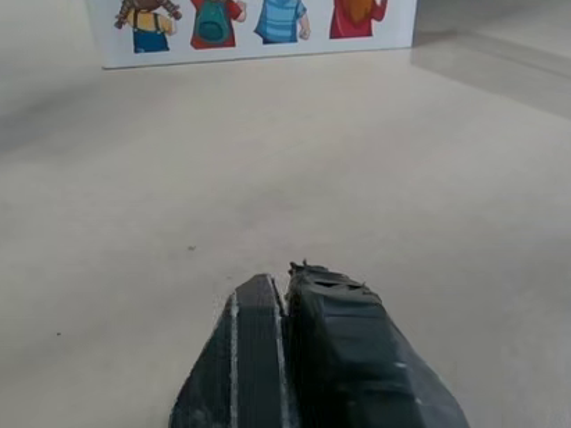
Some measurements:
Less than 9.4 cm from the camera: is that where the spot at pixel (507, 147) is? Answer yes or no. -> no
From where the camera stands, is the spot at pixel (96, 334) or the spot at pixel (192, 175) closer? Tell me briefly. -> The spot at pixel (96, 334).
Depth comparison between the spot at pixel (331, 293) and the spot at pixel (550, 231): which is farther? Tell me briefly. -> The spot at pixel (550, 231).
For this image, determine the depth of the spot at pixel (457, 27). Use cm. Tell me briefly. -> Its depth is about 31.7 cm.
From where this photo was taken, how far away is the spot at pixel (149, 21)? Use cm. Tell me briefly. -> Close to 26.8 cm.
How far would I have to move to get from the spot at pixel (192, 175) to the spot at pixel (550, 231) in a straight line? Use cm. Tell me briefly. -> I get 12.2 cm.
